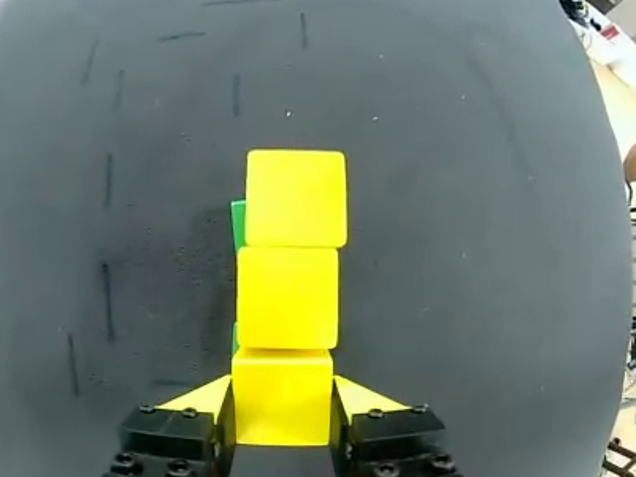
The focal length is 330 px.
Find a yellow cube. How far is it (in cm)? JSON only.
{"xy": [295, 187], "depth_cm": 10.1}
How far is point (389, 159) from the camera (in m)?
0.192
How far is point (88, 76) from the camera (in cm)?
19.3
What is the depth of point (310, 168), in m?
0.101
